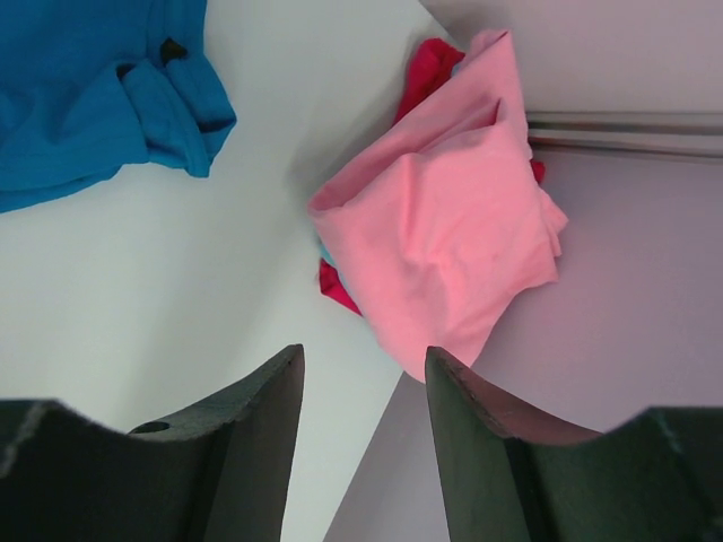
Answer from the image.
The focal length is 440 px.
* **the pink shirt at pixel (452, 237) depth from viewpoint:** 35.3 cm
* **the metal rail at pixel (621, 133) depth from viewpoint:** 39.9 cm
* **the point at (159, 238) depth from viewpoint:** 30.2 cm
